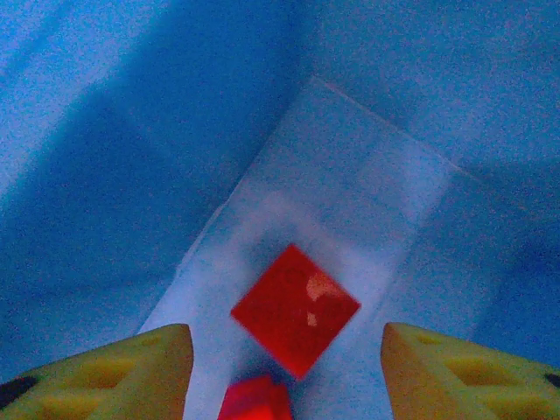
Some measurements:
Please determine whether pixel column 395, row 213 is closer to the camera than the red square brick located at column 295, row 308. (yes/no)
no

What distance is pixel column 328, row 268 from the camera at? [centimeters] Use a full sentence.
In camera coordinates, pixel column 328, row 268 has a depth of 15.2 centimeters.

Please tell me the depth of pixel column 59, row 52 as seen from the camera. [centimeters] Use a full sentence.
Relative to the camera, pixel column 59, row 52 sits at a depth of 4.6 centimeters.

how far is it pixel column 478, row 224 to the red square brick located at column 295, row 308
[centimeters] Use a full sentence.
The distance of pixel column 478, row 224 from the red square brick located at column 295, row 308 is about 9.8 centimeters.

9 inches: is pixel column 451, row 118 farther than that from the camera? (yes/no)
no

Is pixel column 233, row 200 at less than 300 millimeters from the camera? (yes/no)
yes

